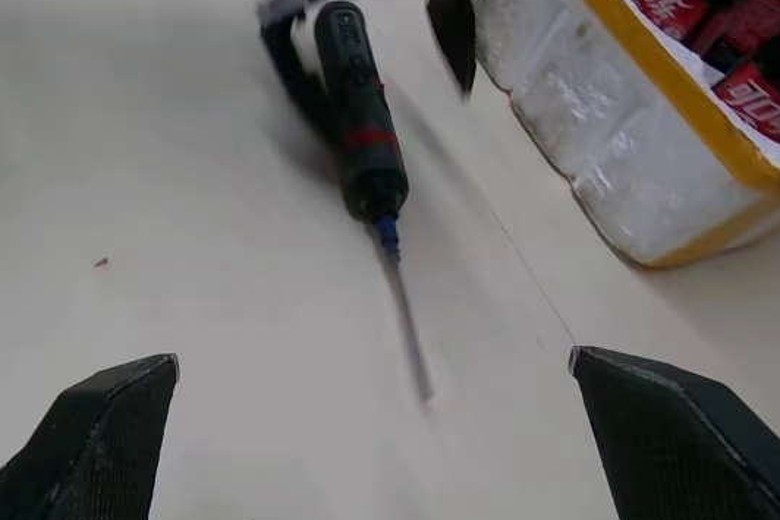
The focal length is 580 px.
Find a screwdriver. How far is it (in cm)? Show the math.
Position in the image: (376, 185)
Edges: (351, 208), (406, 194)
Span in pixels = sqrt((406 - 351)^2 + (208 - 194)^2) = 57 px
Actual span: about 3.0 cm
Depth = focal length * actual span / span in pixels = 580 * 3.0 / 57 = 30.5 cm
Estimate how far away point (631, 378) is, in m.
0.083
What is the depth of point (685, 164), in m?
0.308
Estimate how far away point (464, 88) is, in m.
0.305
